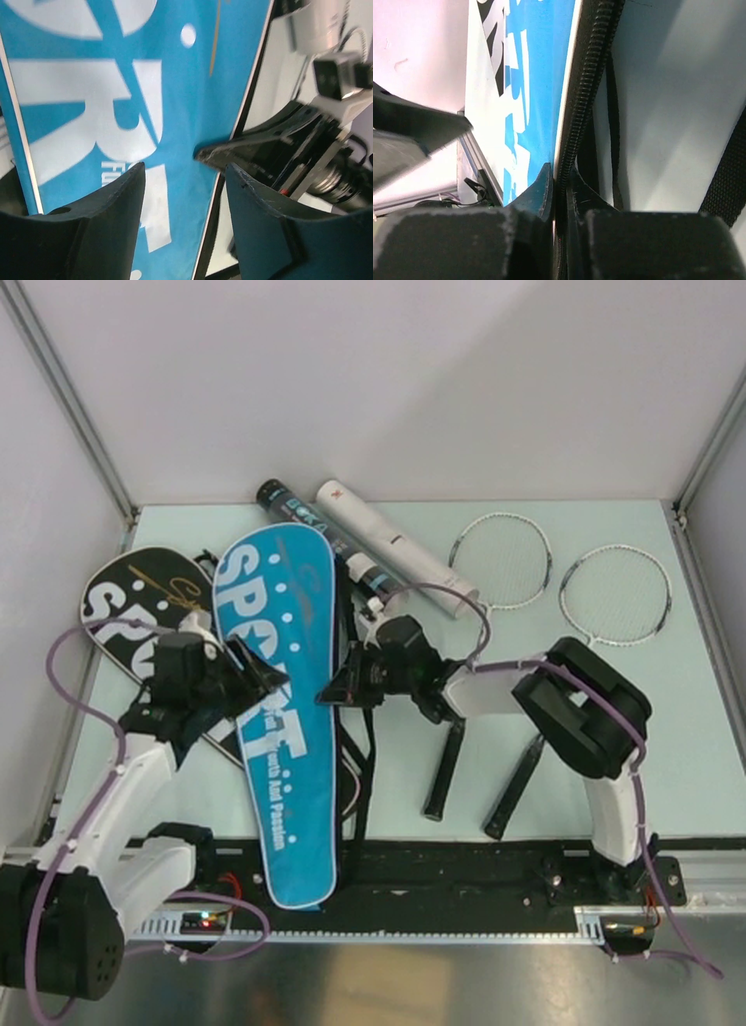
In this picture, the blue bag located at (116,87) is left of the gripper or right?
left
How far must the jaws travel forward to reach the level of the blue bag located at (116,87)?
3.0in
